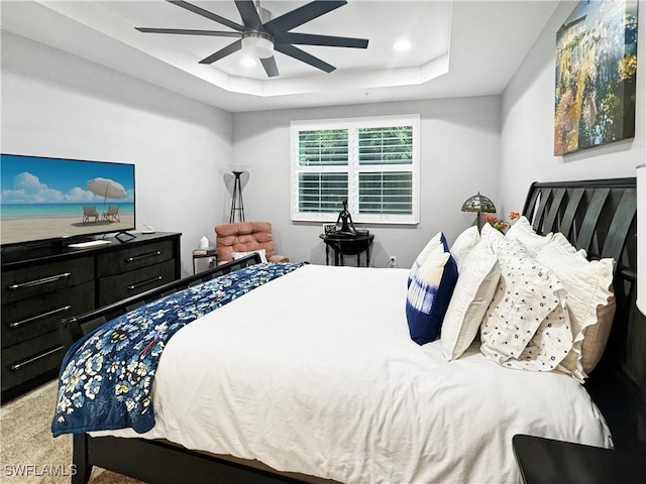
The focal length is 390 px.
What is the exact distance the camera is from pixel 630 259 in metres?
1.29

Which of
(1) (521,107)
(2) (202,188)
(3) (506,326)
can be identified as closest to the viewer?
(3) (506,326)

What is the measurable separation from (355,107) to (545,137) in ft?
9.76

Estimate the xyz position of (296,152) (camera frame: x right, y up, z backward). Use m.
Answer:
(-0.38, 1.25, -5.54)

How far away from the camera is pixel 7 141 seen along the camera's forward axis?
2877mm

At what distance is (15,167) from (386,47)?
3211mm

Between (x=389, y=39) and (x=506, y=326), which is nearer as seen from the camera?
(x=506, y=326)

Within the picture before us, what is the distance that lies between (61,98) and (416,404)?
360 cm

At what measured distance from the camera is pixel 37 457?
77.9 inches

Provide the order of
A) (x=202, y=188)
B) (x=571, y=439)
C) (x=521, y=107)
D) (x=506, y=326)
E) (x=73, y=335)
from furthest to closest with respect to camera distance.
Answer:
(x=202, y=188) → (x=521, y=107) → (x=73, y=335) → (x=506, y=326) → (x=571, y=439)

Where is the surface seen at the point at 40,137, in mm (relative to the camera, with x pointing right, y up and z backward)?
(-2222, 823, -3105)

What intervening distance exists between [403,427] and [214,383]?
70 centimetres

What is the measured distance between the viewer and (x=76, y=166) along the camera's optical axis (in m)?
3.17

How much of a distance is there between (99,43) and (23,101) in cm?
72

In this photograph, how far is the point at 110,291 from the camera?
320cm

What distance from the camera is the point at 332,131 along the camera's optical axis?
5.40 m

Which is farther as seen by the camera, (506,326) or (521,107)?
(521,107)

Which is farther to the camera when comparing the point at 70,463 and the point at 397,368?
the point at 70,463

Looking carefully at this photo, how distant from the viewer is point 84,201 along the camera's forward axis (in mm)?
3240

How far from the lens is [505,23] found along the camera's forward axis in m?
2.71

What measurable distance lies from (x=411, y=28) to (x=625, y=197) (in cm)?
253

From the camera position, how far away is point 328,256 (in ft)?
17.9

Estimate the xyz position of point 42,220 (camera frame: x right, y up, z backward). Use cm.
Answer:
(-208, 16, -293)
